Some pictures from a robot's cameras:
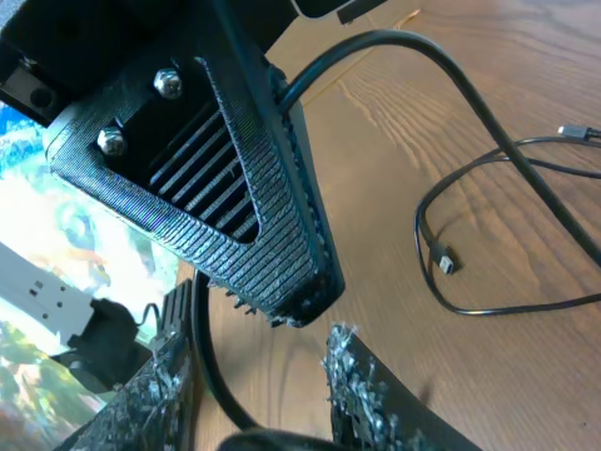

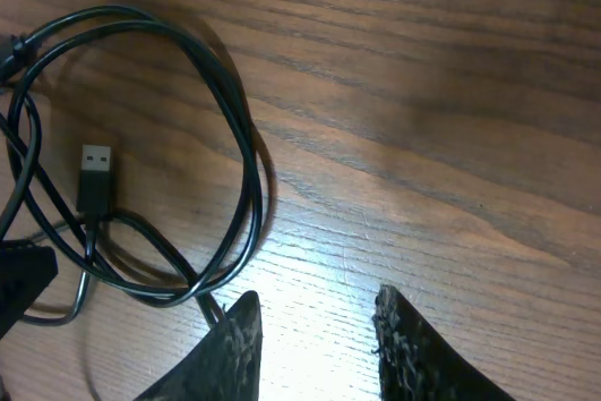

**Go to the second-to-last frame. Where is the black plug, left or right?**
Right

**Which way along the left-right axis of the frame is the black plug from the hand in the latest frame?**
Left

